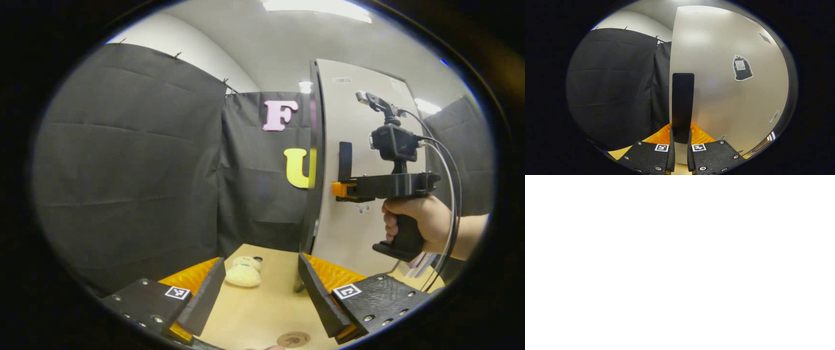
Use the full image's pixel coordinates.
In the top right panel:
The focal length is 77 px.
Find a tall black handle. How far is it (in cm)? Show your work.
Location: (682, 106)
Endpoints: (671, 107), (692, 108)
Span in the image = sqrt((692 - 671)^2 + (108 - 107)^2) = 21 px
Actual span: about 3.2 cm
Distance from the camera = focal length * actual span / span in the image = 77 * 3.2 / 21 = 11.7 cm
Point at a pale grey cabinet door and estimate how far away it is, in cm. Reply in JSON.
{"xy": [723, 97], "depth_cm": 13.2}
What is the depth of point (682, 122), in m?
0.116
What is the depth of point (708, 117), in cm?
14.6
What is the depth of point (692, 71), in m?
0.149
